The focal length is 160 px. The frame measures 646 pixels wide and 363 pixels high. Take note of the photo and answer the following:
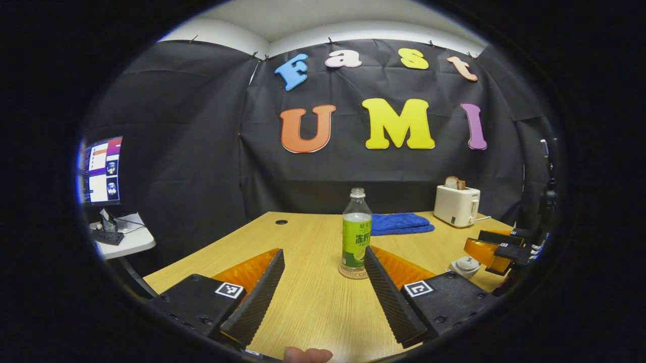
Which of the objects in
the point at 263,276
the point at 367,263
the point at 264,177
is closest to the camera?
the point at 263,276

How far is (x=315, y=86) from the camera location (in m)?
0.77

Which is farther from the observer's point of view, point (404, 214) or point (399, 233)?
point (404, 214)

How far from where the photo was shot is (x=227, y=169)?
757mm

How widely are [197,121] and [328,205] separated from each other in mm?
856

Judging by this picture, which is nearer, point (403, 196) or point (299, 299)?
point (299, 299)

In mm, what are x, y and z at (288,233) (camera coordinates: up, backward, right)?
(-188, -525, -117)

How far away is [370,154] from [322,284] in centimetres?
61.0

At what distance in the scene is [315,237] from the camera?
49.5cm

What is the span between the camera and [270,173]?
31.48 inches

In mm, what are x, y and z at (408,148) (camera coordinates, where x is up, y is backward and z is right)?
(190, -646, 392)

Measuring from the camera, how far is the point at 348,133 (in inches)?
28.03

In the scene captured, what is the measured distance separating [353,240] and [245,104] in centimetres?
105.6

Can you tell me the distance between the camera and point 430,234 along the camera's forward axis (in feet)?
1.40

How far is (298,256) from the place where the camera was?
14.65 inches

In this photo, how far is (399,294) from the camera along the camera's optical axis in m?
0.06

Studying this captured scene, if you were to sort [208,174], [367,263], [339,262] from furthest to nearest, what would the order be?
1. [208,174]
2. [339,262]
3. [367,263]

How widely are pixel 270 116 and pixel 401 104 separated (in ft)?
2.33

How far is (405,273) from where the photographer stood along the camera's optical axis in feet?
0.29

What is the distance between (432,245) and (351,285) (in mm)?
280

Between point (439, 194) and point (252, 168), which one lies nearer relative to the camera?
point (439, 194)

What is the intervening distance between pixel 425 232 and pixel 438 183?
1.089 feet

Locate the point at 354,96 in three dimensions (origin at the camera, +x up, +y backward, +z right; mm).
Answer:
(517, -697, 162)
